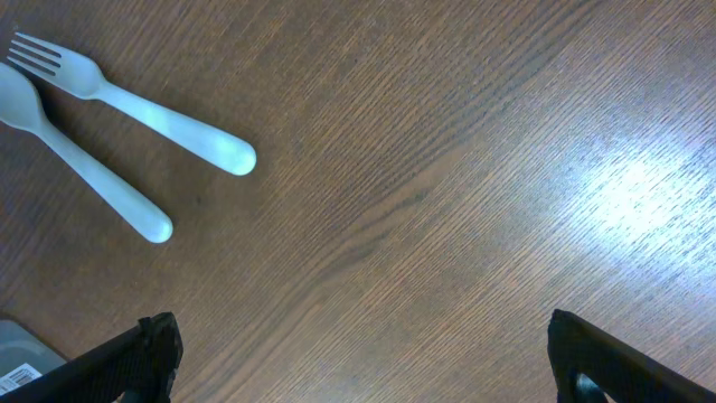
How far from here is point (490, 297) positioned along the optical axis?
0.780ft

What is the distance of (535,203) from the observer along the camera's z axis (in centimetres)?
22.5

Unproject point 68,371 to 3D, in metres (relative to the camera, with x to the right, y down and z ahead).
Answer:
(-0.052, 0.031, 0.065)

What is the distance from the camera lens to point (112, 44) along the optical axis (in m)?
0.225

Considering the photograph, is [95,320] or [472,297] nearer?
[472,297]

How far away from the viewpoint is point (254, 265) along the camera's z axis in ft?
0.805

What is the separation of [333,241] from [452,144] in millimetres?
97

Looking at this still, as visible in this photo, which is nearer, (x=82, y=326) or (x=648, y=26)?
(x=648, y=26)

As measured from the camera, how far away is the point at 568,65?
209 mm

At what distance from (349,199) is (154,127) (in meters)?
0.130

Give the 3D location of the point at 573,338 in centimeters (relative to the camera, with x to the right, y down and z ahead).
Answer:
(5.1, 3.2, 8.4)

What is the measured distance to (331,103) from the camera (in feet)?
0.729

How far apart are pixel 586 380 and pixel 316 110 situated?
188mm

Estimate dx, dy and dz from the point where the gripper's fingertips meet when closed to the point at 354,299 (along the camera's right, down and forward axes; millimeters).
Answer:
(0, 32, 150)

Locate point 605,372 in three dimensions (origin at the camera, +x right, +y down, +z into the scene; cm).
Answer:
(5.1, 3.5, 7.3)

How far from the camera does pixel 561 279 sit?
0.762 feet

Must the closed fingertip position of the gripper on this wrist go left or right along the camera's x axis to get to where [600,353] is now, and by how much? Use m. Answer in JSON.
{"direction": "right", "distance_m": 0.051}

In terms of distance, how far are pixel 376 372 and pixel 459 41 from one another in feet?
0.728

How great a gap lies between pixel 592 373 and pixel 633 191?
19.0 cm

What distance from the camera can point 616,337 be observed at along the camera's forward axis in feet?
0.777

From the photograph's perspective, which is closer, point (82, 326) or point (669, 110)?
point (669, 110)

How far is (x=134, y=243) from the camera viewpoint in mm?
249

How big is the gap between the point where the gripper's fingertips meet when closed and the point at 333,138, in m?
0.151

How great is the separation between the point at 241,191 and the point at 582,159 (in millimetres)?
213

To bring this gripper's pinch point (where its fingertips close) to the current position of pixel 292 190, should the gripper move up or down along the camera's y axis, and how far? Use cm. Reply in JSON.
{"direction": "up", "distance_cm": 4.1}
